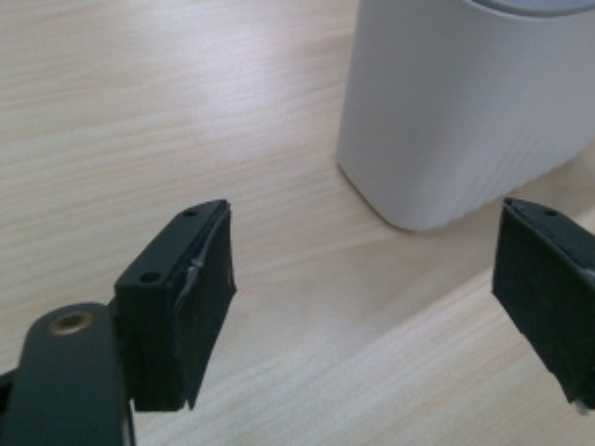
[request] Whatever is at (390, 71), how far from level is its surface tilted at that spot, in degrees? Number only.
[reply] 86
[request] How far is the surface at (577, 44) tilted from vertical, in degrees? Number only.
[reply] 4
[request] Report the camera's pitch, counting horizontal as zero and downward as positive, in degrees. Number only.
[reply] 54
